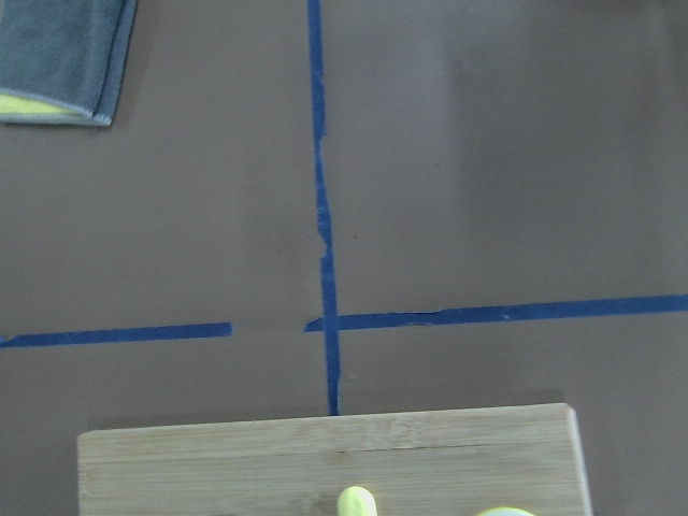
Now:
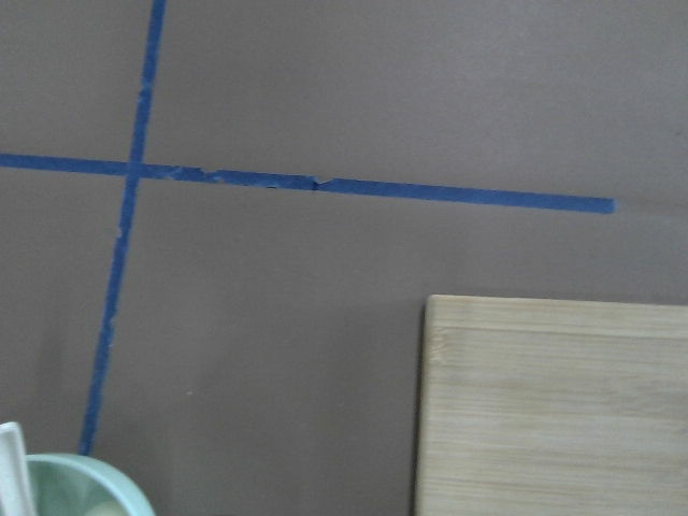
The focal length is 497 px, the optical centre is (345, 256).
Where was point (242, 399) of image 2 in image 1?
out of view
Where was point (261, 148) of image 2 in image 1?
out of view
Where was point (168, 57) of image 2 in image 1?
out of view
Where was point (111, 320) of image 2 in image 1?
out of view
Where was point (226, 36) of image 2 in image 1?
out of view
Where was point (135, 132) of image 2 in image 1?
out of view
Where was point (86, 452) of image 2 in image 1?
out of view
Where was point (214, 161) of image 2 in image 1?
out of view
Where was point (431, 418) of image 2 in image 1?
out of view
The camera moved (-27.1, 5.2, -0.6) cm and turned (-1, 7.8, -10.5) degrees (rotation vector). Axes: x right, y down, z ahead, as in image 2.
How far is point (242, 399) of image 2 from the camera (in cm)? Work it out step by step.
Match in image 1: out of view, so can't triangulate
Depth by eye ≈ 32.6 cm
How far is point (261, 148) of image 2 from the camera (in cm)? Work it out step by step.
Match in image 1: out of view, so can't triangulate
Depth by eye ≈ 34.5 cm
